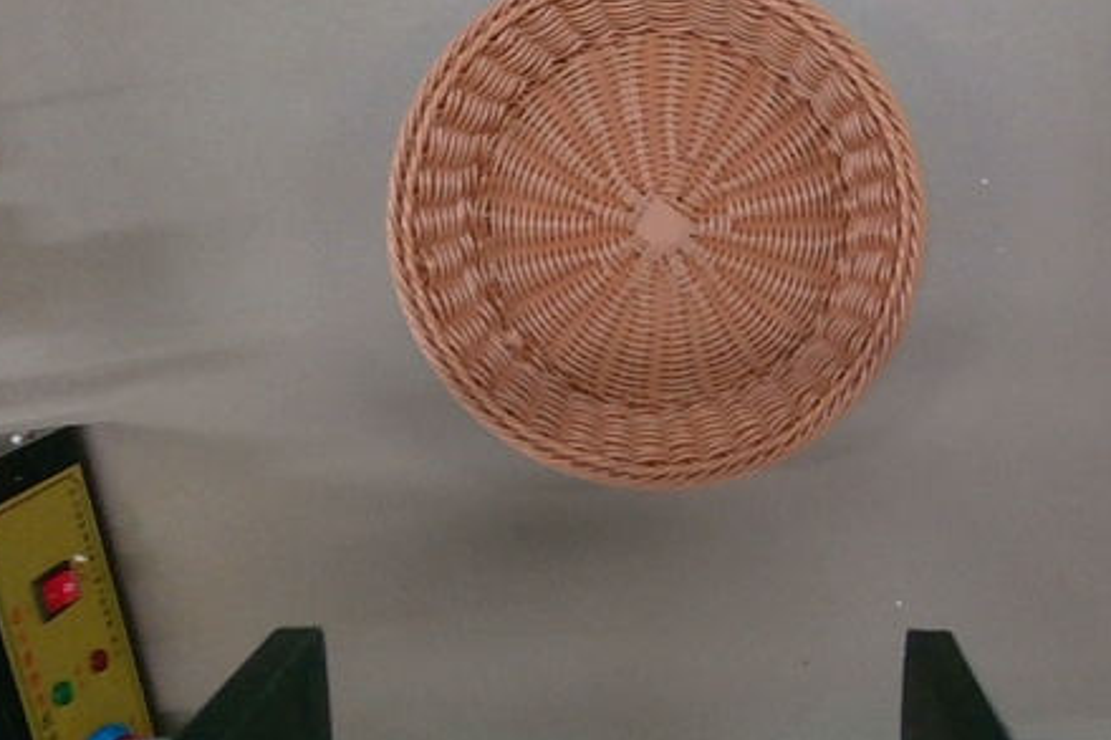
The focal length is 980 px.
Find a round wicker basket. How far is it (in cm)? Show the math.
Location: (657, 205)
Endpoints: (390, 219), (922, 219)
Size in pixels = 922 - 390 = 532 px
Actual size ≈ 29.0 cm
Depth = focal length * actual size / size in pixels = 980 * 29.0 / 532 = 53.4 cm
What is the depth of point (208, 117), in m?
0.573
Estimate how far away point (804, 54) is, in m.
0.537
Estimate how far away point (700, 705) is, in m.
0.647
